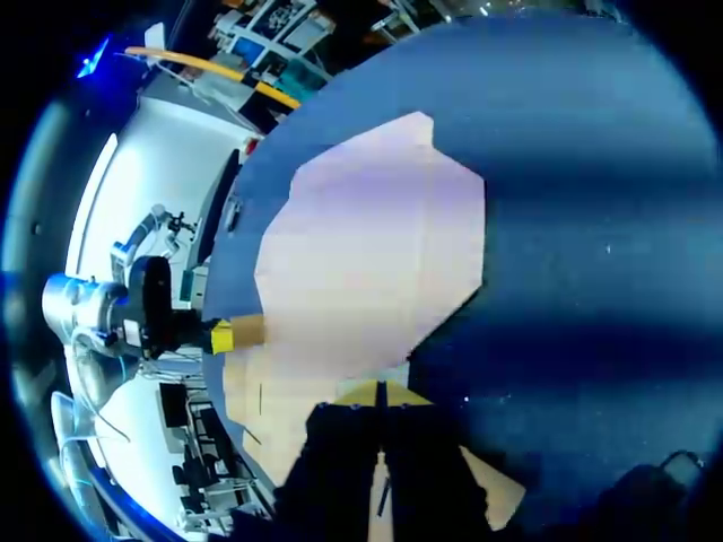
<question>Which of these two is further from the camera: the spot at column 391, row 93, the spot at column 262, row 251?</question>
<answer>The spot at column 262, row 251</answer>
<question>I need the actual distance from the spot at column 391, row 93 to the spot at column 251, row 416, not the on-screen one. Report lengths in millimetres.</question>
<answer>About 425 mm</answer>
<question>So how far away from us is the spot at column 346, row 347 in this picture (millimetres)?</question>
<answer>About 160 mm</answer>
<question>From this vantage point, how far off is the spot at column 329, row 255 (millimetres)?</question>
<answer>About 188 mm</answer>
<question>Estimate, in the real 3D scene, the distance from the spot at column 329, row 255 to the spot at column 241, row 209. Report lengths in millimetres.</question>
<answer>About 391 mm</answer>
